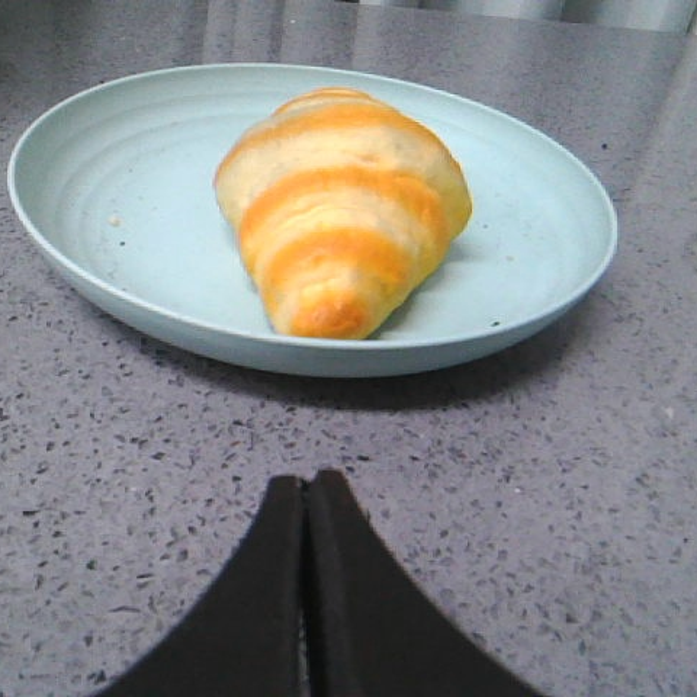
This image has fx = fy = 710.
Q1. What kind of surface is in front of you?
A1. A speckled grey countertop

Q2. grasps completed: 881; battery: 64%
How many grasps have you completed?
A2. I have completed 881 grasps.

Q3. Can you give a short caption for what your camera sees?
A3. A croissant sits on a pale blue-green plate in front of a dark gripper.

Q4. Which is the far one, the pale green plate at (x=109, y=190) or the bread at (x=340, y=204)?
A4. the pale green plate

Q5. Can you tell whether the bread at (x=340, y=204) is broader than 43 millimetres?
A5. yes

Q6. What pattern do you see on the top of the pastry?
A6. It has alternating golden-orange and pale cream bands running across it.

